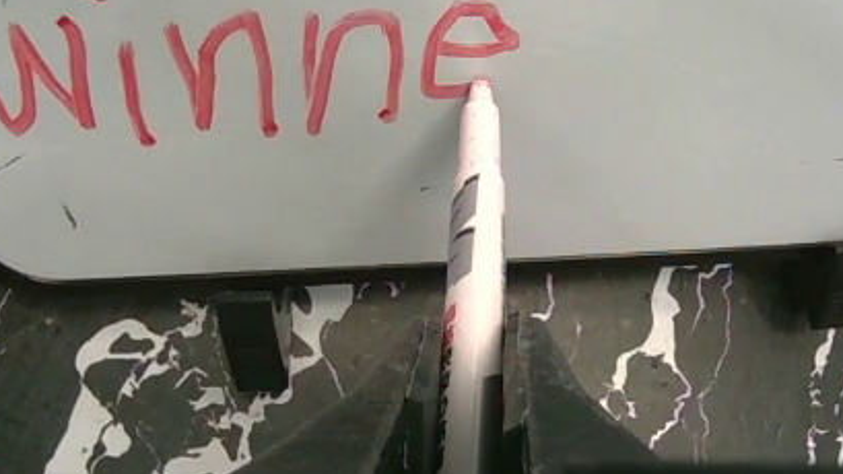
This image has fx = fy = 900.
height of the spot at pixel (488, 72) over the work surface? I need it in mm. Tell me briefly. Relative to the work surface, the height of the spot at pixel (488, 72) is 74 millimeters.
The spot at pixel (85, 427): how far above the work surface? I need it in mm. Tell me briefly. Relative to the work surface, the height of the spot at pixel (85, 427) is 0 millimeters.
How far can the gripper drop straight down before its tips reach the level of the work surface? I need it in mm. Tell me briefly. The tool tip's height over the work surface is 103 millimeters.
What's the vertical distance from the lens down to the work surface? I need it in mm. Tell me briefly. The lens's height over the work surface is 252 millimeters.
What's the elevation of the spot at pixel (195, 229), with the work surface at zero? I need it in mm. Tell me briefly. Measured up from the work surface, the spot at pixel (195, 229) is at 35 millimeters.
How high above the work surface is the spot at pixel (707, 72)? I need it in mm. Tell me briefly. Measured up from the work surface, the spot at pixel (707, 72) is at 77 millimeters.
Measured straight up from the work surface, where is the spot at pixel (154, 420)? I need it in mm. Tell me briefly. Measured up from the work surface, the spot at pixel (154, 420) is at 0 millimeters.
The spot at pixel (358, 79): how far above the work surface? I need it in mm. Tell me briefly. Measured up from the work surface, the spot at pixel (358, 79) is at 72 millimeters.
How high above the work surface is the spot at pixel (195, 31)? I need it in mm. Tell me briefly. The spot at pixel (195, 31) is 80 millimeters above the work surface.
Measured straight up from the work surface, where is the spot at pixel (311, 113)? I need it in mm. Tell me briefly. Relative to the work surface, the height of the spot at pixel (311, 113) is 64 millimeters.
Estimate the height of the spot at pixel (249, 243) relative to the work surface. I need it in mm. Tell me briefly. Relative to the work surface, the height of the spot at pixel (249, 243) is 31 millimeters.
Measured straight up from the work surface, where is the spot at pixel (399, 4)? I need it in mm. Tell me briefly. The spot at pixel (399, 4) is 87 millimeters above the work surface.
